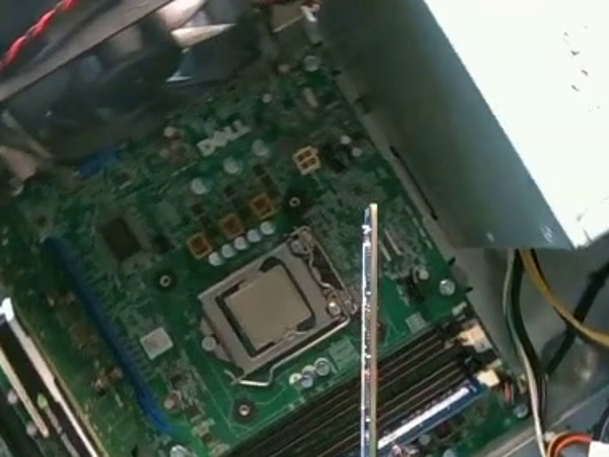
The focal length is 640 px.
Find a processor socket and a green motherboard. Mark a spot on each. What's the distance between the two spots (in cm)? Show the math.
Processor socket: at (285, 301), depth ≈ 31.1 cm
Green motherboard: at (178, 274), depth ≈ 31.5 cm
Gap in the image plane ≈ 5.5 cm
Depth gap = 31.5 − 31.1 = 0.4 cm
Distance = √(gap in the image plane² + depth gap²) = √(5.5² + 0.4²) = 5.5 cm
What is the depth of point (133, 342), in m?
0.314
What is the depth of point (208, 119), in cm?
31.7
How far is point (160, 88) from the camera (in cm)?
25.7
